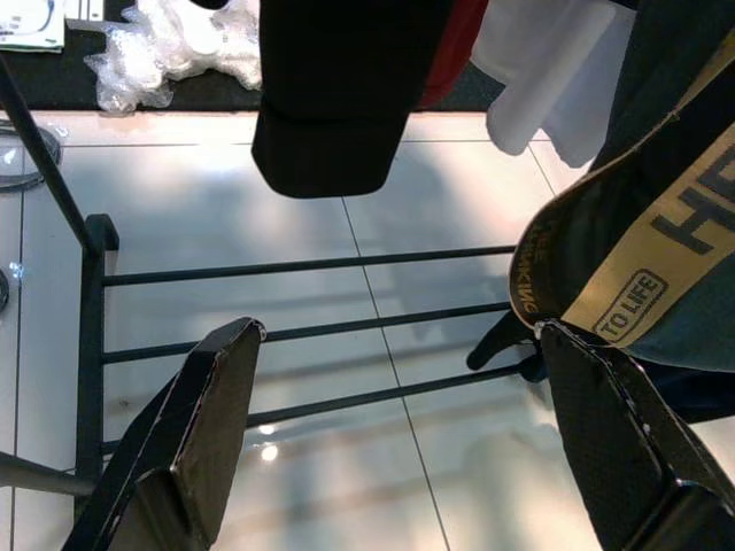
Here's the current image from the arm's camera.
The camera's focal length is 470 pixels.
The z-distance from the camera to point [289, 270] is 79.7 centimetres.
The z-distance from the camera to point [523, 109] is 43.3 centimetres.
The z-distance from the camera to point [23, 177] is 76.8 centimetres.
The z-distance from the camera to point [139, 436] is 7.0 centimetres.
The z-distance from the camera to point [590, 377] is 8.6 centimetres.
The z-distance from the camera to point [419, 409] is 79.3 centimetres.
